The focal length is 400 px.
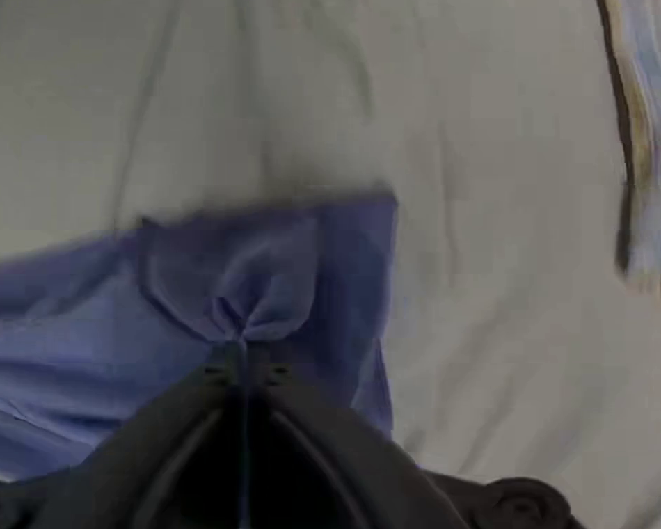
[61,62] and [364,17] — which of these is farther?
[61,62]

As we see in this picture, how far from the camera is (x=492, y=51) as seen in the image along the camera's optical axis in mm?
233

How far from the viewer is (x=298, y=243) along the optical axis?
8.58 inches

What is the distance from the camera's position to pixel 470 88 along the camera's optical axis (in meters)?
0.231

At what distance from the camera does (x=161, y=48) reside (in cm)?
27.7

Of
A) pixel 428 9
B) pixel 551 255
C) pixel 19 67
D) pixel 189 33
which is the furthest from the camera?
pixel 19 67

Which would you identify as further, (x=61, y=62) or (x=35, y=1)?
(x=35, y=1)

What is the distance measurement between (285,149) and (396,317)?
0.122 meters

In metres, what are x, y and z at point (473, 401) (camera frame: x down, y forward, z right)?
(0.074, 0.200, 0.077)

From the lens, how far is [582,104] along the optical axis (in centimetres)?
21.7

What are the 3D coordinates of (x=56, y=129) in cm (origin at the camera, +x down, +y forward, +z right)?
(-11.4, 27.8, -24.3)

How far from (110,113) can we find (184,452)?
0.982ft

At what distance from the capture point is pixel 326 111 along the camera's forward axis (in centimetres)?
24.1

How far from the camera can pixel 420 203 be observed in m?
0.222

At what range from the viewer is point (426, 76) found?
236 millimetres

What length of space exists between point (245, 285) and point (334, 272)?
48mm

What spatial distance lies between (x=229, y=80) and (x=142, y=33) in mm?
123

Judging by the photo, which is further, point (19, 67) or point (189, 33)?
point (19, 67)

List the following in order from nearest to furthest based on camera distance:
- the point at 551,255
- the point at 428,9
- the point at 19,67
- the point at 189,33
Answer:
1. the point at 551,255
2. the point at 428,9
3. the point at 189,33
4. the point at 19,67

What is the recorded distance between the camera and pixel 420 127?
23.1cm

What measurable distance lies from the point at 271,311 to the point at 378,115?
136 mm

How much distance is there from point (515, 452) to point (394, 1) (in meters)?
0.306

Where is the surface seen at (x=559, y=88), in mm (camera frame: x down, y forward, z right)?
(-105, 222, 159)
